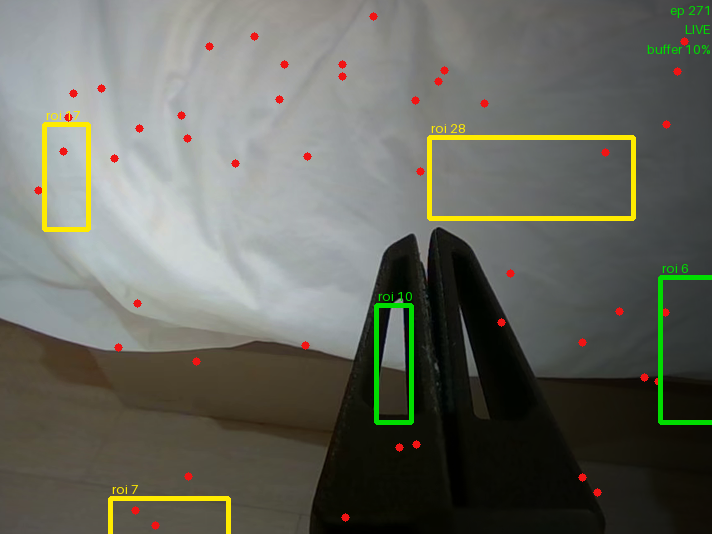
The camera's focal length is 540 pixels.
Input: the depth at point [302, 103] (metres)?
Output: 0.376 m.
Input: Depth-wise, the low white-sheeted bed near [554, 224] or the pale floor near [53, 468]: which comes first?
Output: The low white-sheeted bed.
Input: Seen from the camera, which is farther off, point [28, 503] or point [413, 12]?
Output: Point [28, 503].
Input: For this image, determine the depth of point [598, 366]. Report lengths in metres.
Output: 0.387 m.
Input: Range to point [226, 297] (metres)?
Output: 0.356 m.
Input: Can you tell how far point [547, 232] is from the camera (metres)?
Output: 0.338 m.
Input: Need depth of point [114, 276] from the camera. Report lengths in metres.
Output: 0.364 m.
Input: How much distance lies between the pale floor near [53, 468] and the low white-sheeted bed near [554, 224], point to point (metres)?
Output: 0.830 m.
